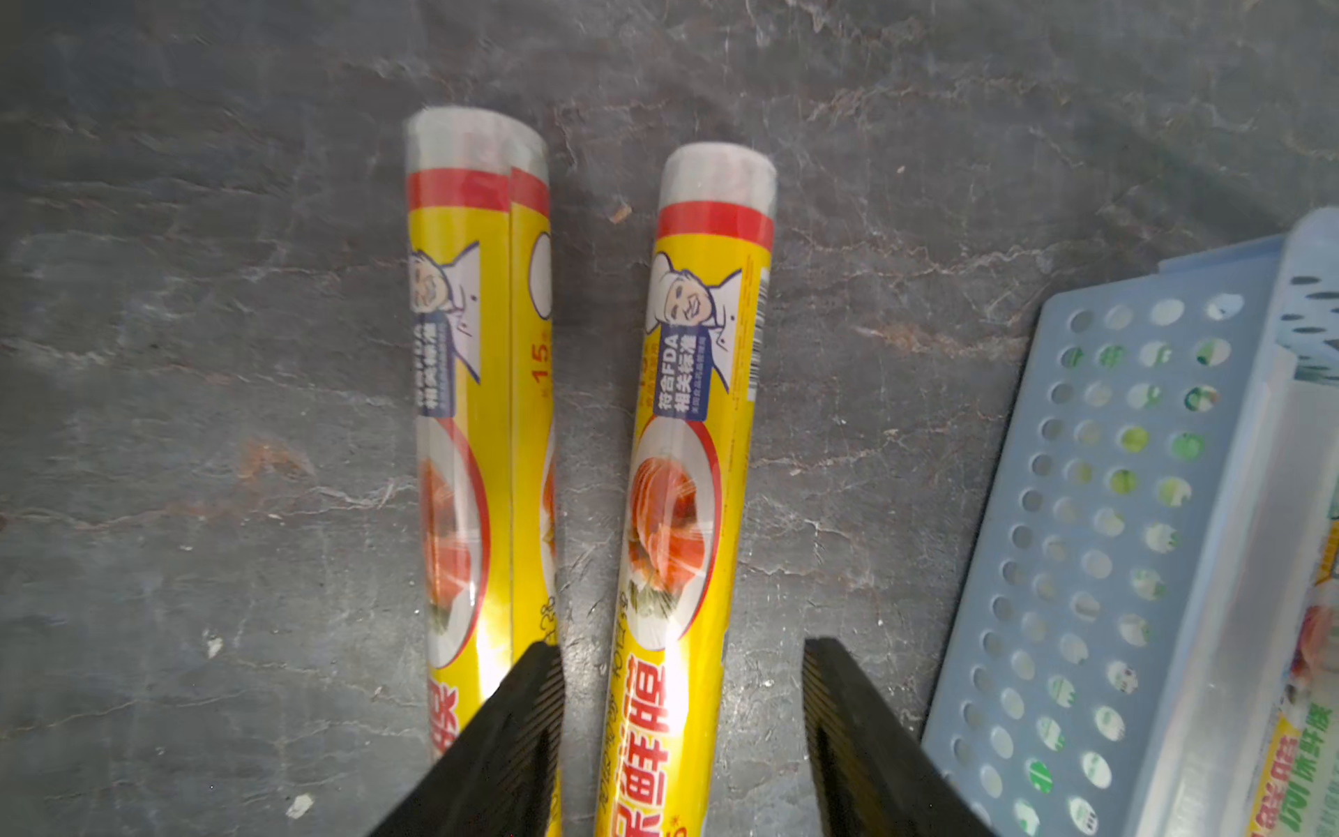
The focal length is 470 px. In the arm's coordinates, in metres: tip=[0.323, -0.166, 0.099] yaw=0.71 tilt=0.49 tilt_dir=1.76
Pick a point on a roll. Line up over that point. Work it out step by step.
Roll: pixel (718, 184)
Where the gripper would land: (627, 568)
Gap right in the picture ≈ 0.027 m
Gap up in the picture ≈ 0.111 m
Picture right, in the arm's axes = (cos(yaw), sin(yaw)) = (cos(0.71), sin(0.71)) = (0.758, 0.652)
Picture up, in the arm's axes = (-sin(yaw), cos(yaw)) = (-0.652, 0.758)
Move = gap right × picture right + gap up × picture up = 0.027 × (0.758, 0.652) + 0.111 × (-0.652, 0.758) = (-0.052, 0.102) m
New position = tip + move = (0.323, -0.166) + (-0.052, 0.102) = (0.271, -0.064) m
Length of the move = √((-0.052)² + 0.102²) = 0.114 m
Lined up to begin with (within 0.02 m)? 0.114 ≥ 0.02, so no
